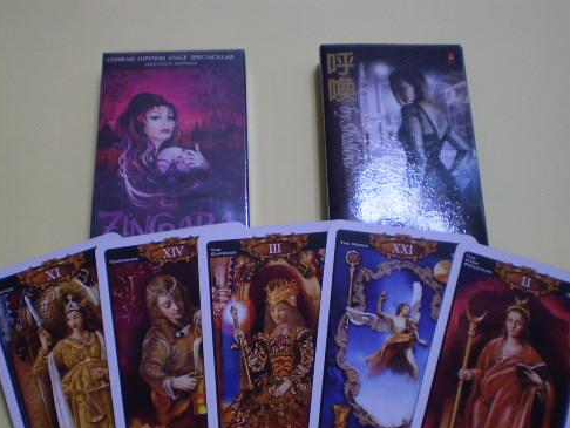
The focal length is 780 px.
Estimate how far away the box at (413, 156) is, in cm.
40.9
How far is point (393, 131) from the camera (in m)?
0.400
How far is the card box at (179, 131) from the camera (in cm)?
40.4
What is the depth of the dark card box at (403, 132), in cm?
40.9
